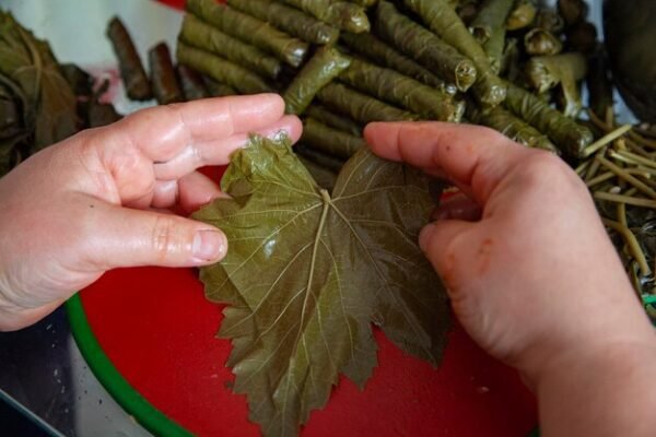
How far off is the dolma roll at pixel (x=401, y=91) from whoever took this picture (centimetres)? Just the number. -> 53.9
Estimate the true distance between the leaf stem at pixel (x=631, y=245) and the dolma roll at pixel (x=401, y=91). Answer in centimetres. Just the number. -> 14.7
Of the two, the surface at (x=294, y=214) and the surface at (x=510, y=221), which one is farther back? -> surface at (x=294, y=214)
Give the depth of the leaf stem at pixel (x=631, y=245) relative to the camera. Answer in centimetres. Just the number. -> 49.1
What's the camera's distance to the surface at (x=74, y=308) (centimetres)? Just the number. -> 43.1
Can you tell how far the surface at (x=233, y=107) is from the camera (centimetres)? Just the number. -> 43.2
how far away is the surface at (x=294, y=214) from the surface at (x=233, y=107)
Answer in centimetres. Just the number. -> 5.5
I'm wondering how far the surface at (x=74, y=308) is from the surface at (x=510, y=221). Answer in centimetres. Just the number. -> 19.8
